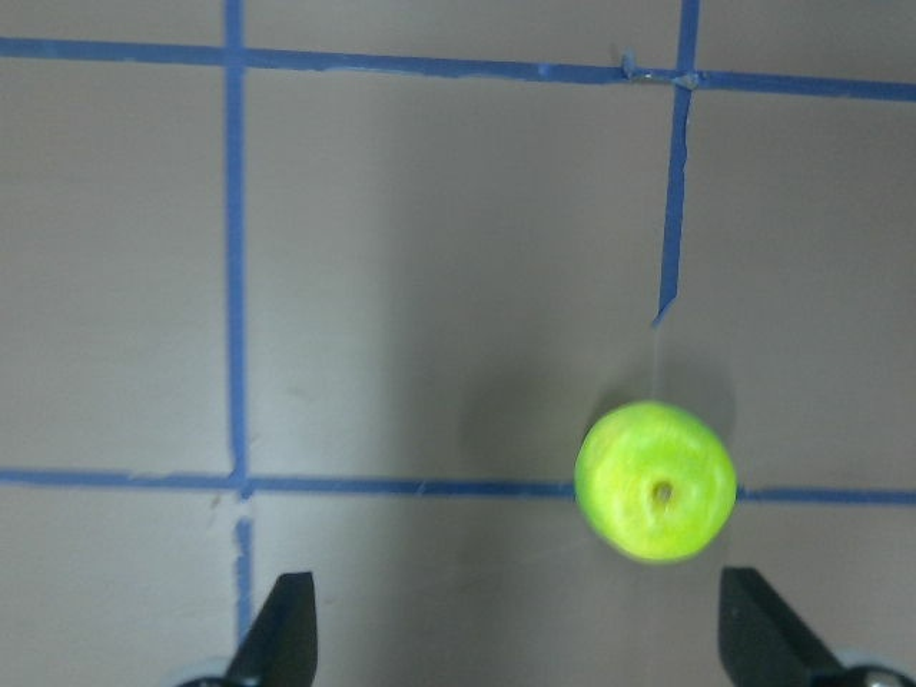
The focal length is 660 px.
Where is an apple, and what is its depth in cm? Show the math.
Location: (656, 485)
Endpoints: (590, 432), (719, 529)
Apparent size = √((719 − 590)² + (529 − 432)²) = 161 px
Physical size ≈ 7.8 cm
Depth = focal length × physical size / apparent size = 660 × 7.8 / 161 = 32.0 cm
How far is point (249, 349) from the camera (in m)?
0.38
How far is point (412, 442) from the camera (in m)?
0.38
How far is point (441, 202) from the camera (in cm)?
36.8
